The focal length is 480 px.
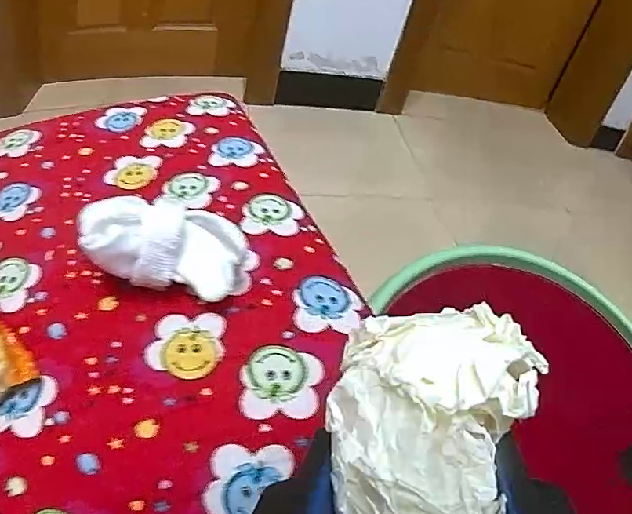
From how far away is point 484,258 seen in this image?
339 mm

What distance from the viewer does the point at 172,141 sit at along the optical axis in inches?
13.16

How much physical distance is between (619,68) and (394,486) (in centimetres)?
205.4

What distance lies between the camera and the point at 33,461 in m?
0.17

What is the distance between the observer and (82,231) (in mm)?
201

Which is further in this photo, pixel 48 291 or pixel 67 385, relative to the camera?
pixel 48 291

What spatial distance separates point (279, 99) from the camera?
1.53 m

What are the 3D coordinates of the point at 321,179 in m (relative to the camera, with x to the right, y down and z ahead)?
(0.012, -0.209, 1.298)

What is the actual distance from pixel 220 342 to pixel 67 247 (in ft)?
0.37

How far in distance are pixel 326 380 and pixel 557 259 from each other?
1.22 m

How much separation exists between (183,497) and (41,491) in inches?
2.48

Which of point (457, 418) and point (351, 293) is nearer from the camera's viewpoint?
point (457, 418)

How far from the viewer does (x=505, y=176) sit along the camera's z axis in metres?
1.50

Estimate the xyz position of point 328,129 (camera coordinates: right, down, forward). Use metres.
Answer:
(0.030, -0.399, 1.488)

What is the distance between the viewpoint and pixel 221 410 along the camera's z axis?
19.5 centimetres

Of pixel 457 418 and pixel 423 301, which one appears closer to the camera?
pixel 457 418

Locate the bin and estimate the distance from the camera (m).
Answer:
[506,257], 0.339 m

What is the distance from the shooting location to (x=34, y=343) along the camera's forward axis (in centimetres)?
20.5
